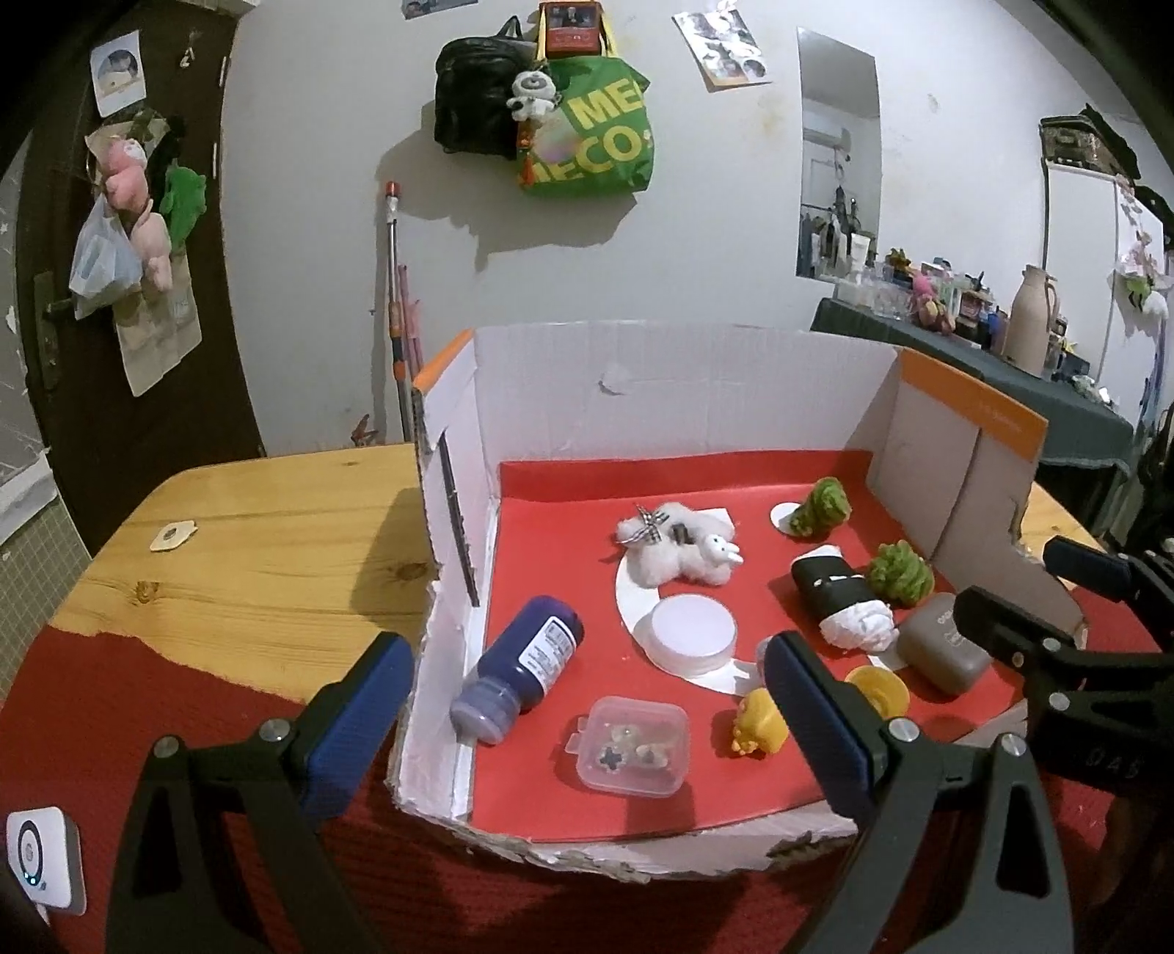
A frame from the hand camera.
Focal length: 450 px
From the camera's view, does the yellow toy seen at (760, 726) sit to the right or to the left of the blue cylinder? Right
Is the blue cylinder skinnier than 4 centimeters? Yes
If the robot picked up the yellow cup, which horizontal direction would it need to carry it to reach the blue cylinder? Left
